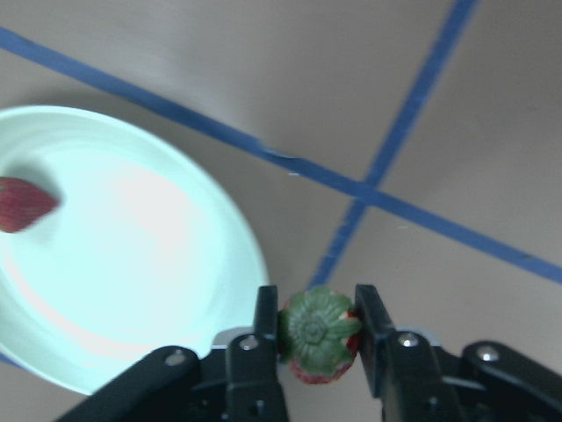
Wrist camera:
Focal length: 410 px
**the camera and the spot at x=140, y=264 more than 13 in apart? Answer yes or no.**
no

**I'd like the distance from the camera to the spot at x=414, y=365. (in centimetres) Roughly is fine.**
10 cm

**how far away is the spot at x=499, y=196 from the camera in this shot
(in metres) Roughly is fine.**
0.22 m

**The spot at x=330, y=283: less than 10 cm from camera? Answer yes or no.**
no

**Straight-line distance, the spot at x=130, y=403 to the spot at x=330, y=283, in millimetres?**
173 mm

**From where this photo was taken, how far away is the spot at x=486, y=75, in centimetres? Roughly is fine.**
19 cm

